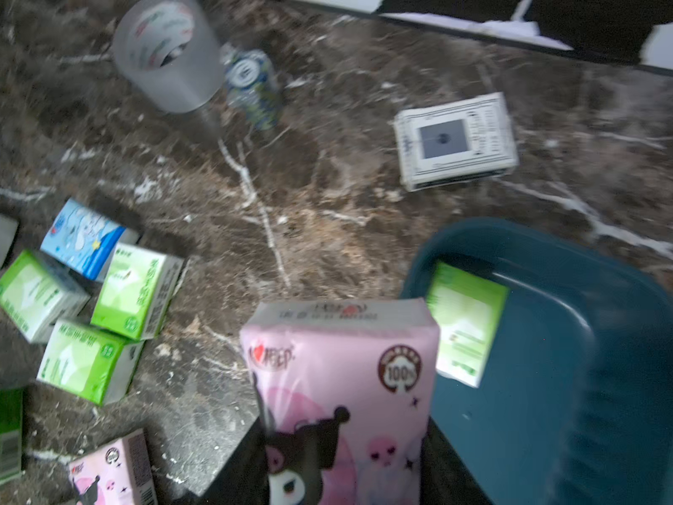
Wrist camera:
**Question:** Tell me the distance between the camera and the spot at pixel (87, 469). No need to be exact.
**Answer:** approx. 23 cm

**Question:** Is it the case that the green pack near (465, 322) lies farther from the camera than the pink cartoon pack near (340, 393)? Return a boolean.
**Answer:** true

**Question:** How far into the scene is the spot at pixel (605, 401), counting from the camera? No need to be exact.
**Answer:** approx. 19 cm

**Question:** Say the depth of the spot at pixel (337, 87). No need to be exact.
**Answer:** approx. 30 cm

**Question:** Depth of the spot at pixel (182, 73) from the viewer? No need to be exact.
**Answer:** approx. 29 cm

**Question:** Give the 3D distance separating the pink cartoon pack near (340, 393) and the green pack near (465, 322). No need to be exact.
**Answer:** approx. 16 cm

**Question:** The spot at pixel (87, 423) — depth? No need to be exact.
**Answer:** approx. 27 cm

**Question:** What distance separates the spot at pixel (444, 87) from the camera? No need to be exact.
**Answer:** approx. 28 cm

